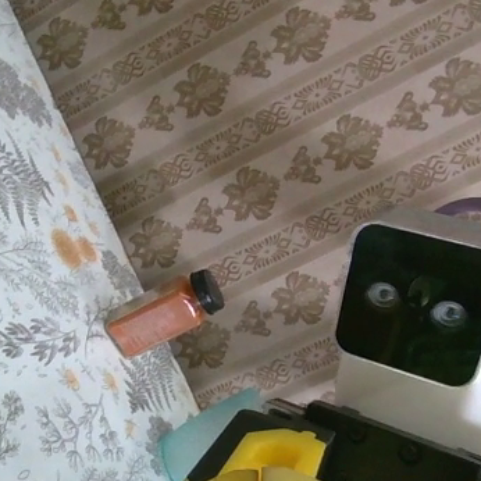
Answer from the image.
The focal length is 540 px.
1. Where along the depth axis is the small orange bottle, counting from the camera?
491 millimeters.
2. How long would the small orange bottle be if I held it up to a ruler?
109 millimeters.
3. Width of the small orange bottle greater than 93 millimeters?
No.
